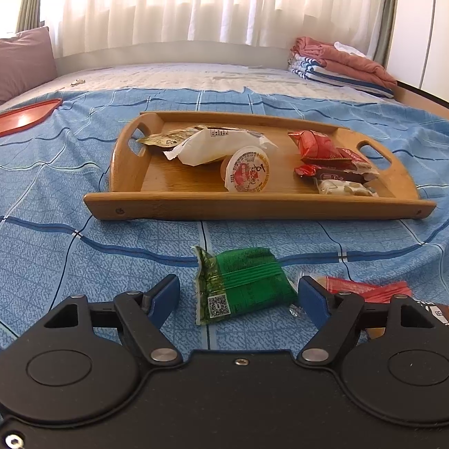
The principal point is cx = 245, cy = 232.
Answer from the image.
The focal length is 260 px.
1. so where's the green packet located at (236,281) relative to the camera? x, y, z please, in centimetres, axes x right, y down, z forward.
-0.3, 3.6, 14.5
